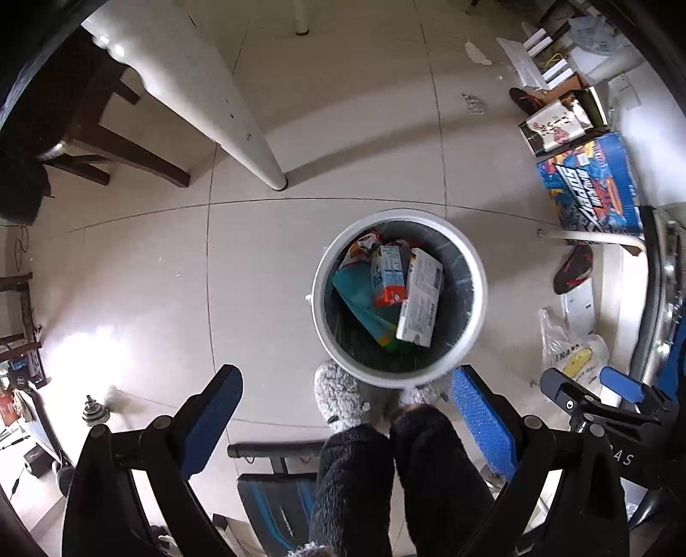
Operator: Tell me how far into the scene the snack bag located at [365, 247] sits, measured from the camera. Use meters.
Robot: The snack bag located at [365, 247] sits about 0.391 meters away.
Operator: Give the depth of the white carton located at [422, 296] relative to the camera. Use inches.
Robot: Close to 15.3 inches.
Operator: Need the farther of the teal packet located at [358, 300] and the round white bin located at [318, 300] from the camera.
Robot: The teal packet.
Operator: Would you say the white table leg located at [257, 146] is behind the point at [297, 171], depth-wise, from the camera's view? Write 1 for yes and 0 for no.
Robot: 0
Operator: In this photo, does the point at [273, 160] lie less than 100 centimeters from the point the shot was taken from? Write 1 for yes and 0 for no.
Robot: 1
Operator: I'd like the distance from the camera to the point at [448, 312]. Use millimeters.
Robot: The point at [448, 312] sits about 417 millimeters away.
